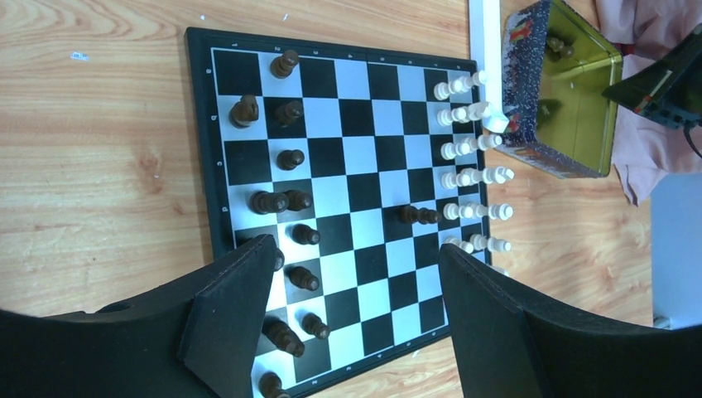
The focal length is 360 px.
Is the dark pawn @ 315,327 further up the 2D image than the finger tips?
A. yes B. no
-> B.
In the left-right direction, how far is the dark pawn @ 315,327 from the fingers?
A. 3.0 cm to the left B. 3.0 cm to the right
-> A.
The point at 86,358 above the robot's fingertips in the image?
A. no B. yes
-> A.
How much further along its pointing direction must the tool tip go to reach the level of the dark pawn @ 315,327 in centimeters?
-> 1.6 cm
